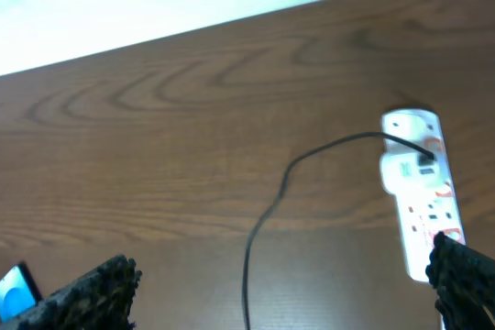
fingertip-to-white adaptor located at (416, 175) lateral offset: 16cm to the right.
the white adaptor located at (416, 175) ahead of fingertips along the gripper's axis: 22cm.
